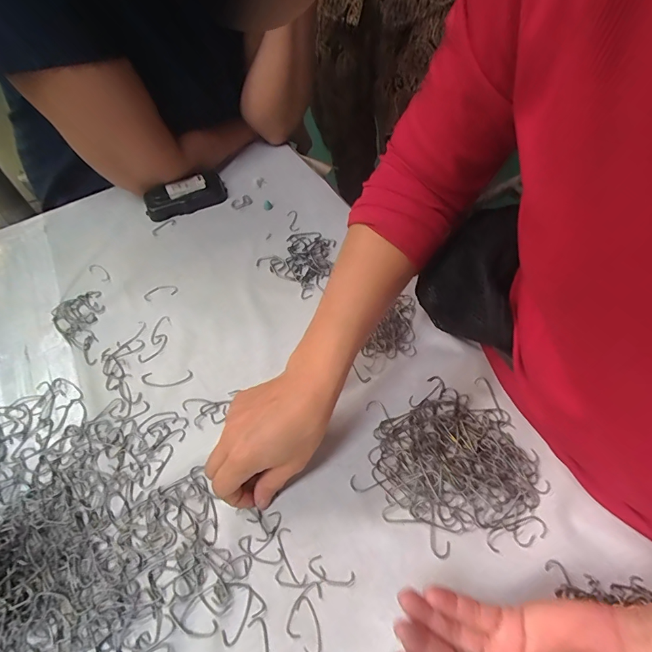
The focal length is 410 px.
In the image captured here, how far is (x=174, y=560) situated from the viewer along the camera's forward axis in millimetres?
316

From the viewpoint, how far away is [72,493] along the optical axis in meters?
0.351

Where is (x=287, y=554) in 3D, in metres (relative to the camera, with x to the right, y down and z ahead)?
(-0.030, 0.177, 0.316)

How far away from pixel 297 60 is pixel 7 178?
1.598 metres

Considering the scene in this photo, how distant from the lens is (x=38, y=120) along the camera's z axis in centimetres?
55.0

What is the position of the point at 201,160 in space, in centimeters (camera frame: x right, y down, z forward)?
(-18.2, -24.2, 59.5)

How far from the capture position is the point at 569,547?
30.2 centimetres

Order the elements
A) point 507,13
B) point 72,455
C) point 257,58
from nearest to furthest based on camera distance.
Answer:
point 507,13, point 72,455, point 257,58

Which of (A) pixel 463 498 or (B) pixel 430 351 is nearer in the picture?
(A) pixel 463 498

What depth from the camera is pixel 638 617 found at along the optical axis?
205mm

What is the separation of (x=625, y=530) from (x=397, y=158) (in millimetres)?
336

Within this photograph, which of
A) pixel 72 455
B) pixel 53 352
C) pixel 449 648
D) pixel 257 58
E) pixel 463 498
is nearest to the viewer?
pixel 449 648

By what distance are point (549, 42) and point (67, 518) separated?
17.67 inches

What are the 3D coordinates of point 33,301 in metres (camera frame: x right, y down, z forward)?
(-0.339, -0.029, 0.472)

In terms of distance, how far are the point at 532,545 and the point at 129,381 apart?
38.4 cm

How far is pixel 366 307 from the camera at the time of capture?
0.316 m

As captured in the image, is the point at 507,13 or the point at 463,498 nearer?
the point at 507,13

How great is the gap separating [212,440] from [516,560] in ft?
0.868

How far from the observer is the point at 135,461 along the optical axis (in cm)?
36.4

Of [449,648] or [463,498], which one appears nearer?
[449,648]

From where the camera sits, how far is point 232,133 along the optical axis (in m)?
0.608

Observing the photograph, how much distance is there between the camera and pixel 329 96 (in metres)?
1.045

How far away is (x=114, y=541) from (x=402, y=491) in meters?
0.236
